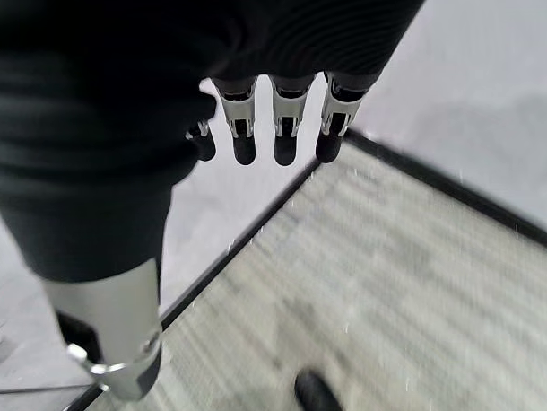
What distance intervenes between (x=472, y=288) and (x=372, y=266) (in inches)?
7.69

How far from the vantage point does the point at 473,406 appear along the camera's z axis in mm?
506

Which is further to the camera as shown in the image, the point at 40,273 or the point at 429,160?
the point at 429,160

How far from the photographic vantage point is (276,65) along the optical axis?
72 mm

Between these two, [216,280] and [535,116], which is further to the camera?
[216,280]

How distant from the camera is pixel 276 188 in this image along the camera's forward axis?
0.673 m

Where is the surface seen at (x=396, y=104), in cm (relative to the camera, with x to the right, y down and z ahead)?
(27.5, -22.5, 65.8)

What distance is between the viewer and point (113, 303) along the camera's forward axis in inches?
2.34

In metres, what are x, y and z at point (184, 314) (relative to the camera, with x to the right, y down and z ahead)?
(-0.215, 0.263, 0.663)

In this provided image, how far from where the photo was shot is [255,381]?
0.577 meters

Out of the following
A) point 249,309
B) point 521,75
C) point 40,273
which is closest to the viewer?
point 40,273

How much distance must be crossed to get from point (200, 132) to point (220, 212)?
17.00 inches

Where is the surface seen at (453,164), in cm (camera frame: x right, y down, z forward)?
(41.1, -9.3, 67.3)

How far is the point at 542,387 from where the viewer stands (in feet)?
1.647

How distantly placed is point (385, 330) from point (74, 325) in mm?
638

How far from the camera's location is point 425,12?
49.1 centimetres

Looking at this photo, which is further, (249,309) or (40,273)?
(249,309)

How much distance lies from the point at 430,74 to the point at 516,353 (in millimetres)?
548

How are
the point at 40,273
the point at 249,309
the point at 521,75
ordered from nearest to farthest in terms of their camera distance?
the point at 40,273, the point at 521,75, the point at 249,309

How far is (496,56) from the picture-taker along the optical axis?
1.538 feet

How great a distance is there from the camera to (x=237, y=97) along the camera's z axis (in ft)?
0.421

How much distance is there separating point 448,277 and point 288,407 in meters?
0.429

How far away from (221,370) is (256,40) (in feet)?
2.206
